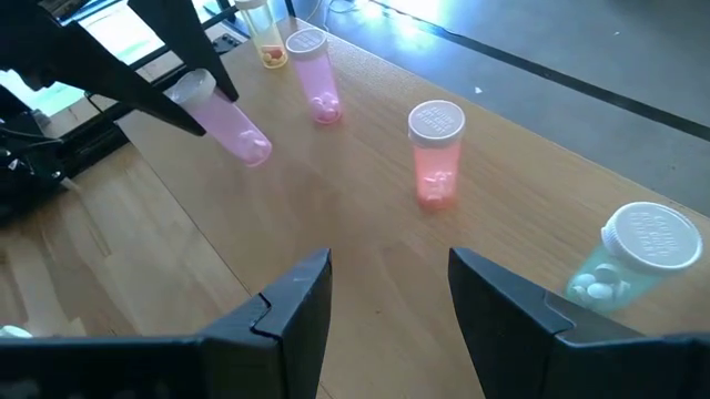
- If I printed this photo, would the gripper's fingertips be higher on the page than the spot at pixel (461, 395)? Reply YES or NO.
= YES
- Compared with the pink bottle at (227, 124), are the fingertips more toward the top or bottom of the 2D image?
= bottom
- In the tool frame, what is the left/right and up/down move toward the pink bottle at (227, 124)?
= left 9.0 cm and up 2.3 cm
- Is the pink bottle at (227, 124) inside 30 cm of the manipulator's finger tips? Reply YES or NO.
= YES
